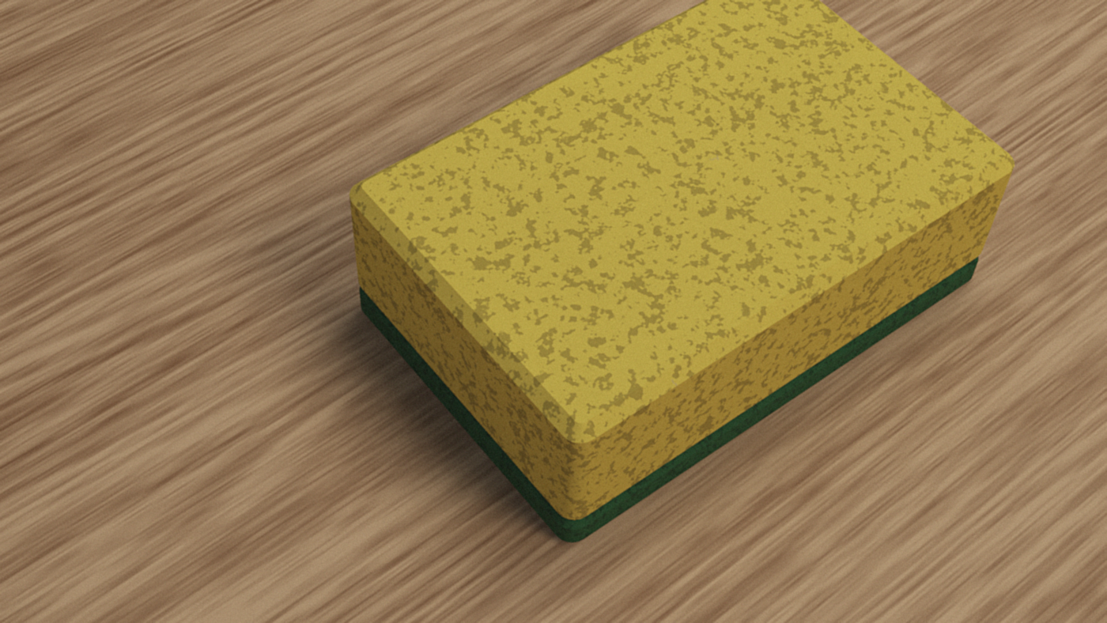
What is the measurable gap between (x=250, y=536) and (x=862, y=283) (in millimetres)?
102

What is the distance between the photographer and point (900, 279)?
0.262 meters

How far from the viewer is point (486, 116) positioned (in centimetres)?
26.3

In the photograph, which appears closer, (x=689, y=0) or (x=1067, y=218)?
(x=1067, y=218)

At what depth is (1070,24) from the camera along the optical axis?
1.069ft

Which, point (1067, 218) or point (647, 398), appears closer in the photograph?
point (647, 398)

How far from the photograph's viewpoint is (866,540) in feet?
0.831

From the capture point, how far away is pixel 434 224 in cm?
24.8

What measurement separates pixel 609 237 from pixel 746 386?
3.1 cm

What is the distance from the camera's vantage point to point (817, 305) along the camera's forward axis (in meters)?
0.247

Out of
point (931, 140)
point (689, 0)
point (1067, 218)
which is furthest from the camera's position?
point (689, 0)

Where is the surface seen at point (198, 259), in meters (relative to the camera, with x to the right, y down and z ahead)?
(-0.061, -0.009, 0.283)

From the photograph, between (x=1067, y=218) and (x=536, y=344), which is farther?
(x=1067, y=218)

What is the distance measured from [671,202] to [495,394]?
0.041 m

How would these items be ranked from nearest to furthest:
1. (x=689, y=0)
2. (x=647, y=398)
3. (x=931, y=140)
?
(x=647, y=398), (x=931, y=140), (x=689, y=0)

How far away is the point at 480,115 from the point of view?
306mm

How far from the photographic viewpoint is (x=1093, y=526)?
25.6 cm

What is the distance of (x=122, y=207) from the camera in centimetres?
28.9

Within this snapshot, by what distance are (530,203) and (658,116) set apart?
0.092 ft

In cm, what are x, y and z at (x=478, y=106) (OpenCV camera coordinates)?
(-1.4, -3.9, 30.7)

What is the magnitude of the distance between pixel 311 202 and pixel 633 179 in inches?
2.62

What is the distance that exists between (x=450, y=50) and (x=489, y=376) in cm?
9.6

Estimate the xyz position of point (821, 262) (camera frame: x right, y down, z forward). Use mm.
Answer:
(40, -7, 246)
